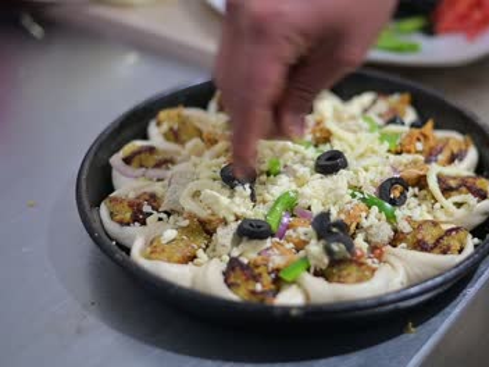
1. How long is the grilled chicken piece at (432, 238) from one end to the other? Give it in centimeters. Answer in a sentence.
Tip to tip, the grilled chicken piece at (432, 238) measures about 4.5 centimetres.
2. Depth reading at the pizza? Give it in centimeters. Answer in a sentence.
The range from the camera to the pizza is 81.9 centimetres.
